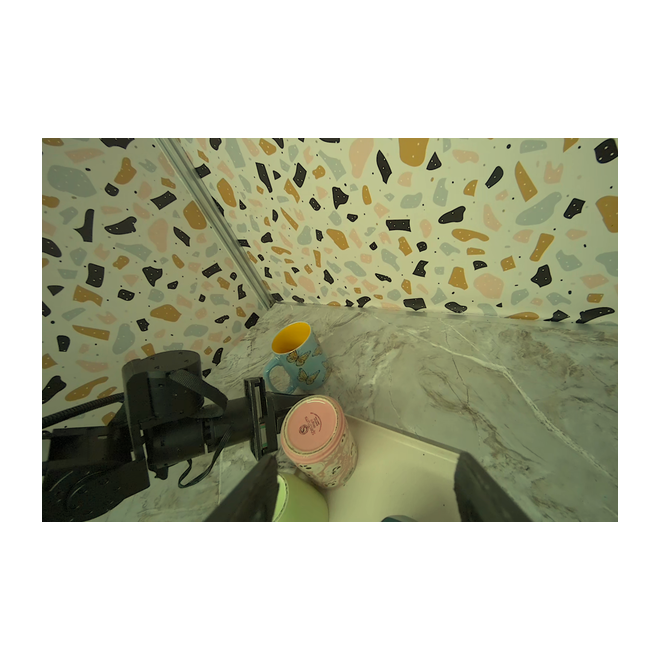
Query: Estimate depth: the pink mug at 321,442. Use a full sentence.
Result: Measured from the camera, the pink mug at 321,442 is 31.3cm away.
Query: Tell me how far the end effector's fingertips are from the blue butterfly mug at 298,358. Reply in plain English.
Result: Distance from the fingertips to the blue butterfly mug at 298,358: 39.8cm.
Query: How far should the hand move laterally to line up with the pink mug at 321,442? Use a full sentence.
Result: I need to move sideways to line up with the pink mug at 321,442, and the move is 5.5cm to the left.
